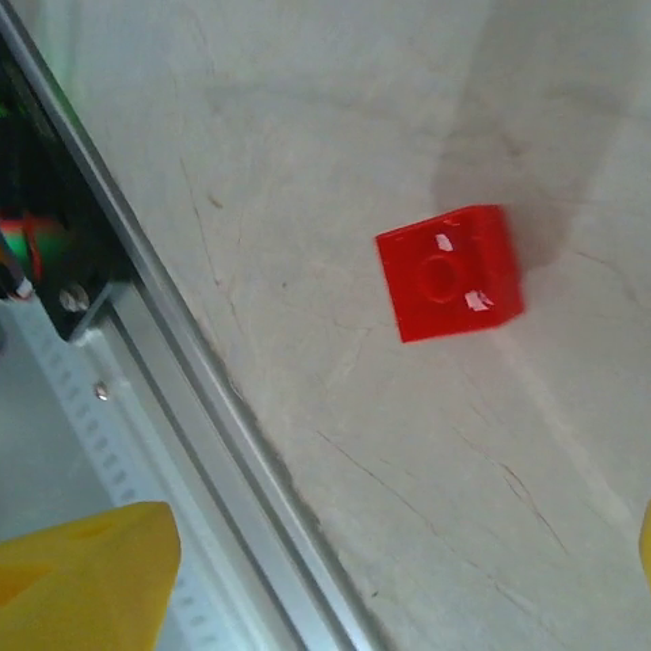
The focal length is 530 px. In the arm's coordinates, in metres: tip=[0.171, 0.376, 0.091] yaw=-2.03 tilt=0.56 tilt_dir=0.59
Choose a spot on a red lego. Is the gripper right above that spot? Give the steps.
Red lego: pixel (452, 274)
Going straight down, the gripper lands at: (532, 398)
Gap right in the picture ≈ -0.017 m
Gap up in the picture ≈ 0.039 m
Picture right, in the arm's axes = (cos(yaw), sin(yaw)) = (cos(-2.03), sin(-2.03)) = (-0.443, -0.896)
Picture up, in the arm's axes = (-sin(yaw), cos(yaw)) = (0.896, -0.443)
Move = gap right × picture right + gap up × picture up = -0.017 × (-0.443, -0.896) + 0.039 × (0.896, -0.443) = (0.042, -0.002) m
Goal = tip + move = (0.171, 0.376) + (0.042, -0.002) = (0.213, 0.374) m
Distance to move = √(0.042² + (-0.002)²) = 0.042 m
Lined up (within 0.02 m)? 0.042 ≥ 0.02, so no
